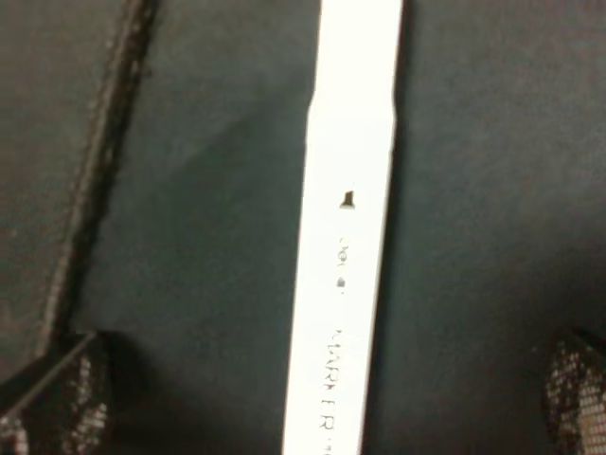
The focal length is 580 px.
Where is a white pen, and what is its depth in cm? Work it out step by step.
Position in the image: (348, 228)
Edge pixels: (300, 224), (384, 230)
Apparent size = √((384 − 300)² + (230 − 224)²) = 84 px
Real size ≈ 1.6 cm
Depth = focal length × real size ÷ apparent size = 580 × 1.6 ÷ 84 = 11.0 cm
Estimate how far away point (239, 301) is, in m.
0.12
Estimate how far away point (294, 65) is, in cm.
11.3
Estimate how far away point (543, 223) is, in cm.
12.2
